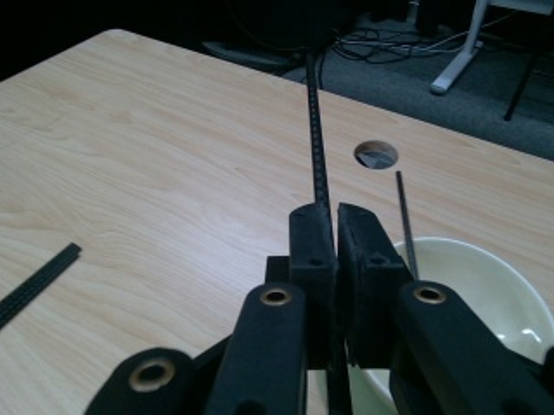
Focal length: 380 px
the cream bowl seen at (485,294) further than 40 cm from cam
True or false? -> false
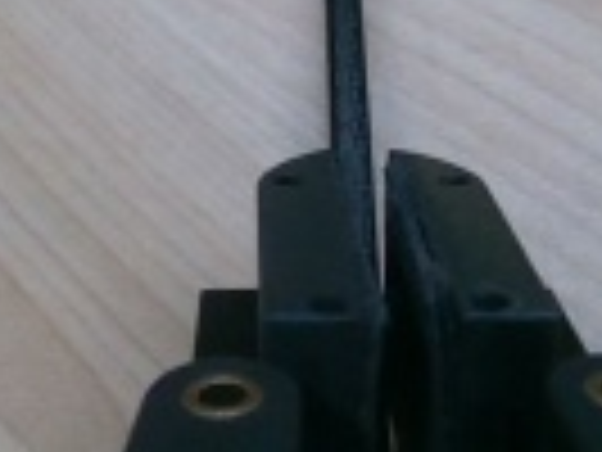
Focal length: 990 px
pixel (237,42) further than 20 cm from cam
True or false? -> false
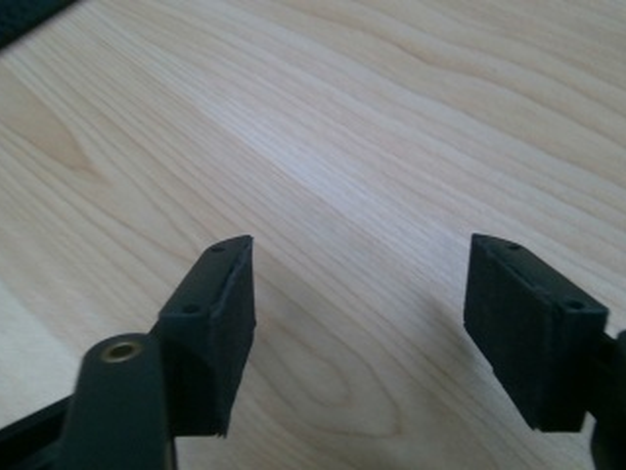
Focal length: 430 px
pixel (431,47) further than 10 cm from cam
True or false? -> true
